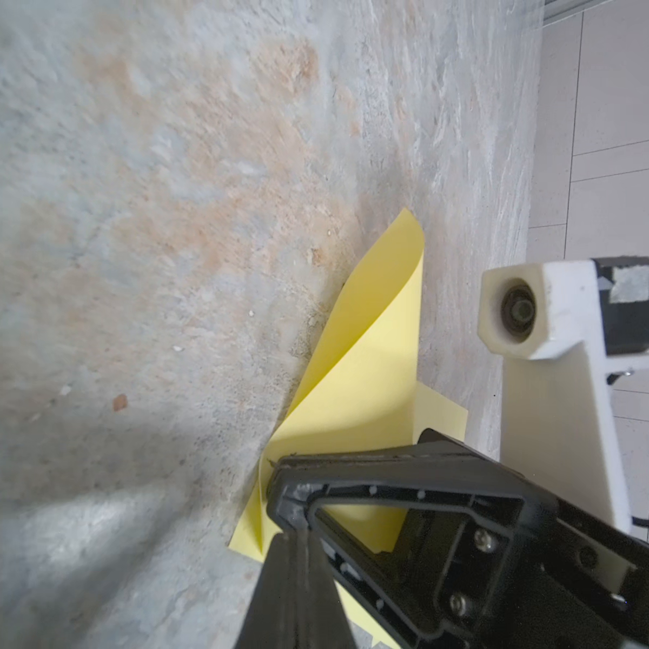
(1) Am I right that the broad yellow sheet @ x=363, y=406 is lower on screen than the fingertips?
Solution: no
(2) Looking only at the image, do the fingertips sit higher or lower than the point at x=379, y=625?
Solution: higher
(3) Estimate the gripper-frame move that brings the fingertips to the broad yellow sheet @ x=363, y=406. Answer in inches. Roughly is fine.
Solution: right: 1 inch, up: 0 inches and forward: 2 inches
